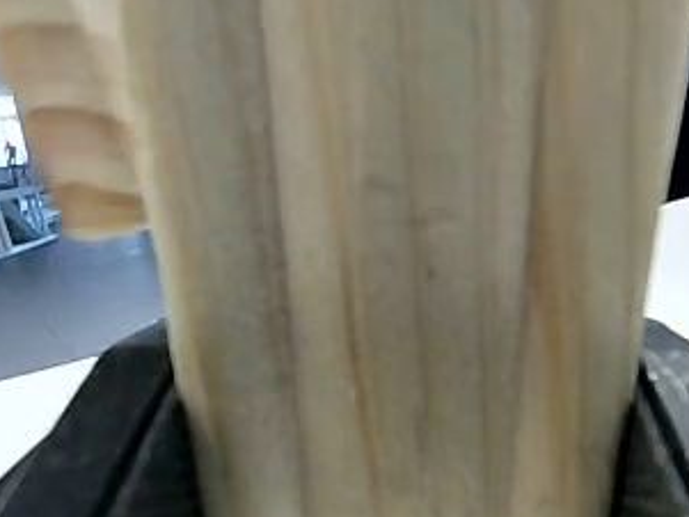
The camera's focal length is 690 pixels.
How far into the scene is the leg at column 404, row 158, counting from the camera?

approx. 5.9 centimetres

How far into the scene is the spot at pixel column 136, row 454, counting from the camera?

approx. 6.4 centimetres

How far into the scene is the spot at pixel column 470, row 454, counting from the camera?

approx. 6.6 centimetres

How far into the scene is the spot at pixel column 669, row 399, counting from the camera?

approx. 6.2 centimetres

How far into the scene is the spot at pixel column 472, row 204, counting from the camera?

approx. 5.9 centimetres

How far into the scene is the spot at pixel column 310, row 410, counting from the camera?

approx. 6.6 centimetres

